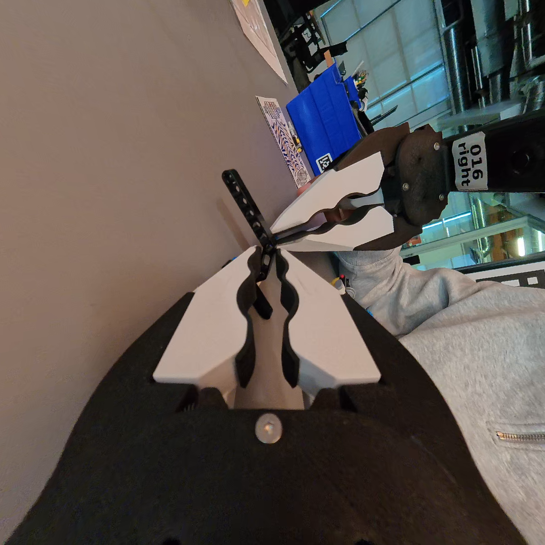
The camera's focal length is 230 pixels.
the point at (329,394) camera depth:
60mm
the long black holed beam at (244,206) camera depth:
137mm
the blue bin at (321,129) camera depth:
433mm
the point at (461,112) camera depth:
4536mm
